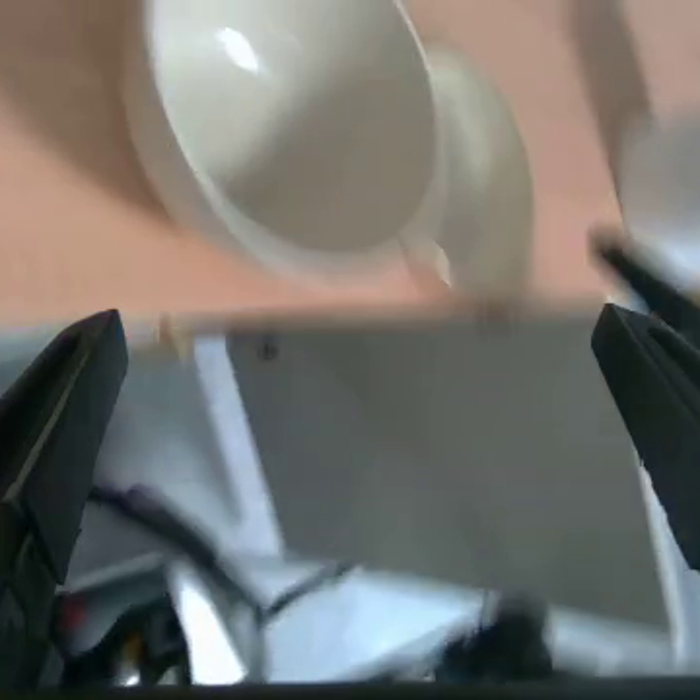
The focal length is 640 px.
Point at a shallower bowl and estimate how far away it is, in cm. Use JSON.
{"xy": [485, 175], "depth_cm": 42.0}
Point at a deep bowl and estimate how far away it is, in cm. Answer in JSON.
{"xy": [280, 127], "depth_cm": 29.9}
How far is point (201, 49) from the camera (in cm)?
27.3
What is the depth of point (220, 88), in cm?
28.2
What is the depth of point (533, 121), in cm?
48.1
